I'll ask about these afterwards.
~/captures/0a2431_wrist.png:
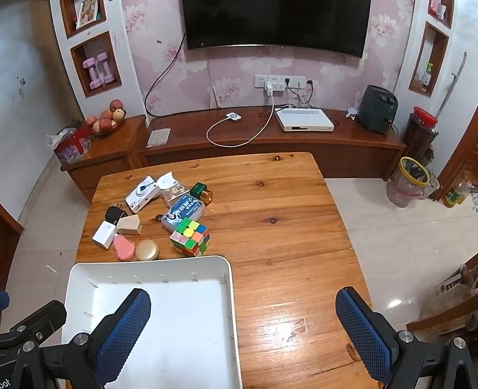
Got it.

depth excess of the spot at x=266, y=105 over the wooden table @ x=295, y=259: 102.5 cm
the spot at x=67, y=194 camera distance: 149.3 cm
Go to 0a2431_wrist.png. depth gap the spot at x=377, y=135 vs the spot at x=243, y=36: 23.1 cm
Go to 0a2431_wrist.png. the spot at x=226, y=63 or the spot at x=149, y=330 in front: The spot at x=149, y=330
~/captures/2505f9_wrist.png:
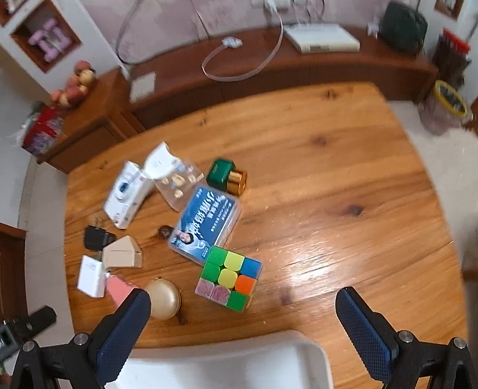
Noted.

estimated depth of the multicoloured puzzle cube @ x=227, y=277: 20.6 cm
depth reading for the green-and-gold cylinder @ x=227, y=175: 27.0 cm
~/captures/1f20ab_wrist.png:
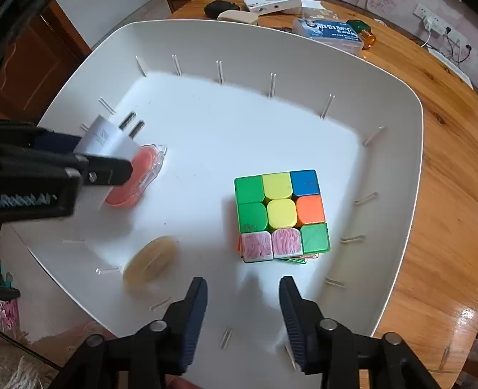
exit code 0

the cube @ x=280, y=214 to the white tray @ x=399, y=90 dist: 14.0 cm
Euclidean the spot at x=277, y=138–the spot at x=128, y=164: 13.4 cm
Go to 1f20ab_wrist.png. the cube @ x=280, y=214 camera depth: 13.1 cm
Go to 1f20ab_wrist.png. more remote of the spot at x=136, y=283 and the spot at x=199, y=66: The spot at x=199, y=66
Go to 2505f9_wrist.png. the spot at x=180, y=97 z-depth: 89.3 cm
